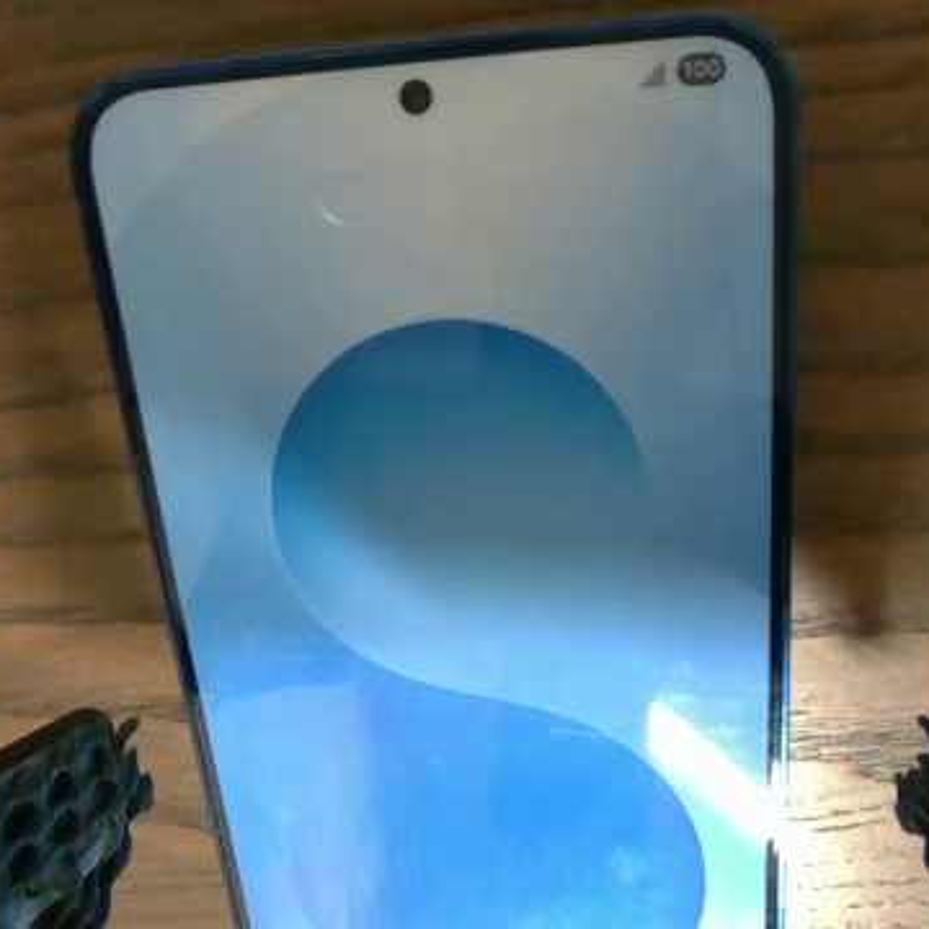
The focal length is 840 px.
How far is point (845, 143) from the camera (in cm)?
9.1
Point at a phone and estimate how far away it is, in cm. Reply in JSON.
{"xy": [442, 246], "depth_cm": 8.7}
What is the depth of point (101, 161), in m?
0.087
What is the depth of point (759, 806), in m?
0.105
